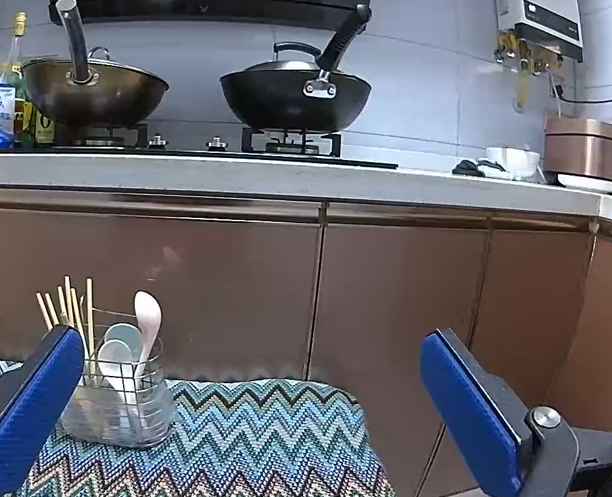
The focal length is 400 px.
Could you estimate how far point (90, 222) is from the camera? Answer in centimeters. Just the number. 50
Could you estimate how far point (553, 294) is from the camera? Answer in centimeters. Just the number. 70
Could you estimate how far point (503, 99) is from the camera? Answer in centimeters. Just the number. 119
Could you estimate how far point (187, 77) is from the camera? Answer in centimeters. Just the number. 100
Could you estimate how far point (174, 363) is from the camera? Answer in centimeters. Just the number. 58
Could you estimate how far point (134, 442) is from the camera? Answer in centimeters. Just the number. 41
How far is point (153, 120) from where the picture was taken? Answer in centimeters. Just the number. 101
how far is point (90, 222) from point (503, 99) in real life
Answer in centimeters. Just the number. 129
